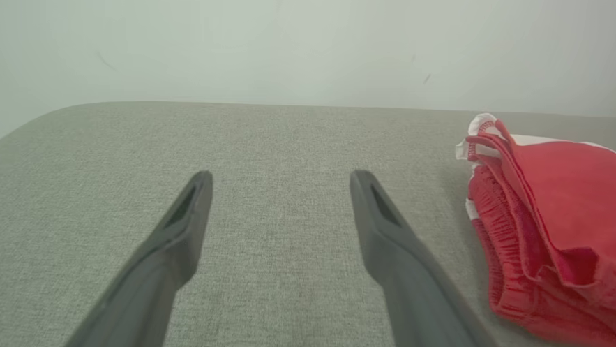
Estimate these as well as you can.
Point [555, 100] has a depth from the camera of 26.3 inches.
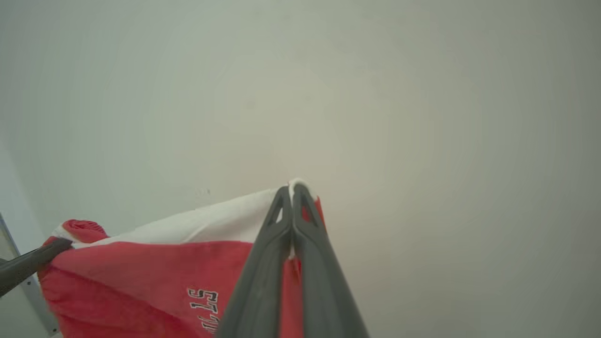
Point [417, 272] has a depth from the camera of 12.8 inches.
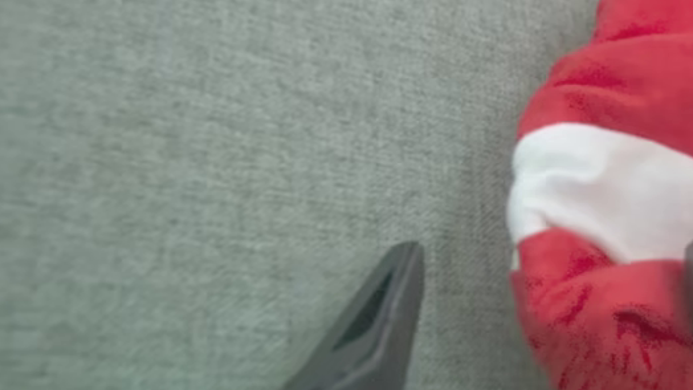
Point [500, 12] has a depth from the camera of 6.1 inches.
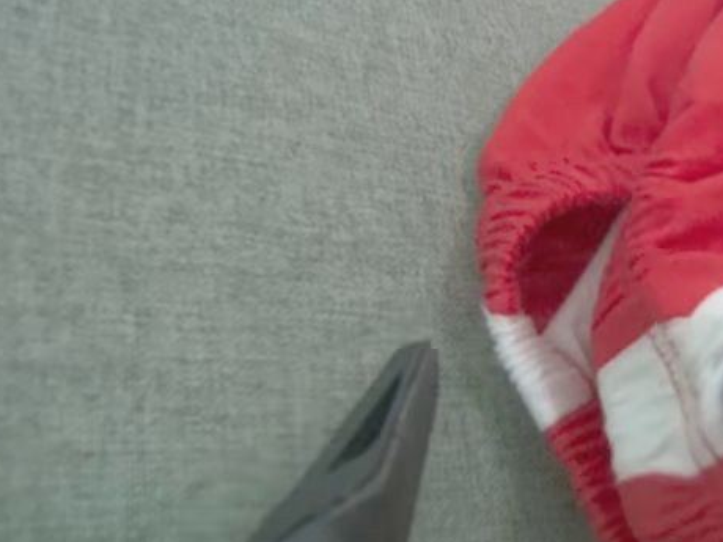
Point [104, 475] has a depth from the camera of 4.2 inches.
